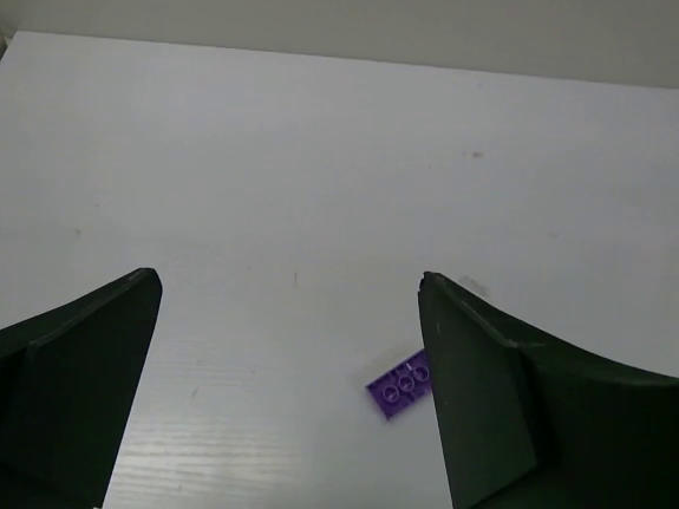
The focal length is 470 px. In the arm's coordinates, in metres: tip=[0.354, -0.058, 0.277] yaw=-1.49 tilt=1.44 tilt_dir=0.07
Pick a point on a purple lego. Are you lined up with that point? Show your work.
Purple lego: at (404, 384)
Going straight down, the gripper lands at: (263, 421)
Gap right in the image ≈ 0.113 m
Gap up in the image ≈ 0.028 m
Image right, in the arm's axes = (cos(yaw), sin(yaw)) = (cos(-1.49), sin(-1.49)) = (0.081, -0.997)
Image up, in the arm's axes = (-sin(yaw), cos(yaw)) = (0.997, 0.081)
Move = gap right · image right + gap up · image up = 0.113 · (0.081, -0.997) + 0.028 · (0.997, 0.081) = (0.037, -0.110) m
Goal = tip + move = (0.354, -0.058) + (0.037, -0.110) = (0.391, -0.168) m
Distance to move = √(0.037² + (-0.110)²) = 0.116 m
Lined up (within 0.02 m)? 0.116 ≥ 0.02, so no
